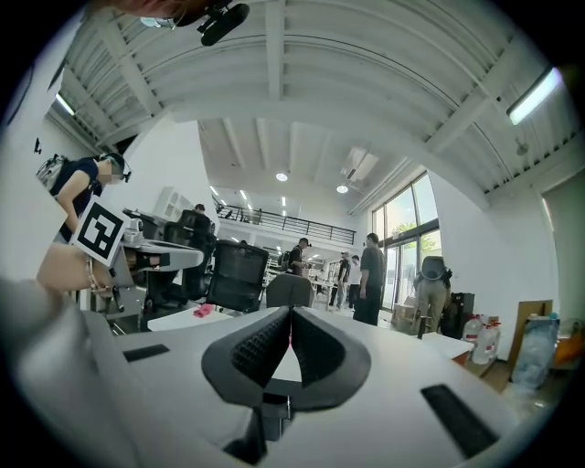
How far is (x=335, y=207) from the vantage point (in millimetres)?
7093

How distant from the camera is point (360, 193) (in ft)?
21.829

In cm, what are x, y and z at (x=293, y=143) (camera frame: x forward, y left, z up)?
(494.9, -4.3, 379.6)

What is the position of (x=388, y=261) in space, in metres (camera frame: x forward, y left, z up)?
(4.824, -3.842, -1.003)

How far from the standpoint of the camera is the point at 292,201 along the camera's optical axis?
22.901 ft

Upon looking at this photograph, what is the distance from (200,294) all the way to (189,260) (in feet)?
4.235

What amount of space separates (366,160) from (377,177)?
1332mm

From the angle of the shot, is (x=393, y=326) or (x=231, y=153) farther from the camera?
(x=231, y=153)

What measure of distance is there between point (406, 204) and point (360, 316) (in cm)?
482.6

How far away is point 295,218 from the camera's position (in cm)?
687.0

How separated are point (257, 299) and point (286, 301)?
10.67 inches

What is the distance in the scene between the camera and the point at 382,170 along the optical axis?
190.75 inches

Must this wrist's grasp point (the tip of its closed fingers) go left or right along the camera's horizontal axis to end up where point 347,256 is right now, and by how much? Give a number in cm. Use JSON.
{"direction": "right", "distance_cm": 162.9}

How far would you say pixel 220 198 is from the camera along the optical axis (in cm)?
699.4

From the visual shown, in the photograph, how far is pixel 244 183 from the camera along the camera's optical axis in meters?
6.606

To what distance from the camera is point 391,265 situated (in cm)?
461.8

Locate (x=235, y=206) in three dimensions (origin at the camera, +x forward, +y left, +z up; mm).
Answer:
(6974, 3073, 1645)

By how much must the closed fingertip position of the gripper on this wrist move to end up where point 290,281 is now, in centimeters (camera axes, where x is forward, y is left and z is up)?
(106.4, 1.6, -33.4)

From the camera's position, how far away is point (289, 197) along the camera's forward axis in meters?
6.918

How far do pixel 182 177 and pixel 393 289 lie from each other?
23.177 ft

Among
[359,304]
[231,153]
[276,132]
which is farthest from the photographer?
[231,153]

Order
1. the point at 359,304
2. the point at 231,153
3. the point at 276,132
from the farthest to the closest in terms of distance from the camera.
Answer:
the point at 231,153, the point at 276,132, the point at 359,304

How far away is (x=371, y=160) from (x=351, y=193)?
2.647 meters

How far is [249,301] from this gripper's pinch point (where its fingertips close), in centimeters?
124.3

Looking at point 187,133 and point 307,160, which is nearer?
point 187,133

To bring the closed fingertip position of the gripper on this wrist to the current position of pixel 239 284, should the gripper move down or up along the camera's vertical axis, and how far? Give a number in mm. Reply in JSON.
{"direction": "down", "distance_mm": 389}

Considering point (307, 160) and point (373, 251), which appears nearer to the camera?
point (373, 251)
